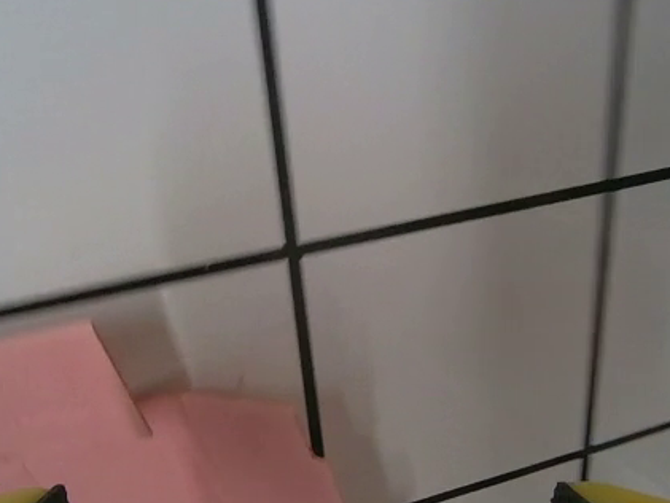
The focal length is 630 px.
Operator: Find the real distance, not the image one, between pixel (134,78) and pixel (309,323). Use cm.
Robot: 7.9 centimeters.
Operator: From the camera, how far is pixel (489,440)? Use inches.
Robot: 8.4 inches.
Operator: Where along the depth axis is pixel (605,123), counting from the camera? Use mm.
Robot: 189 millimeters.
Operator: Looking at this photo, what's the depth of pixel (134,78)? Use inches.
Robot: 5.6 inches.
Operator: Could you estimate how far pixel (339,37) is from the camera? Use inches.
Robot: 6.1 inches.
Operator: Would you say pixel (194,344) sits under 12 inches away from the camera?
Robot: Yes.
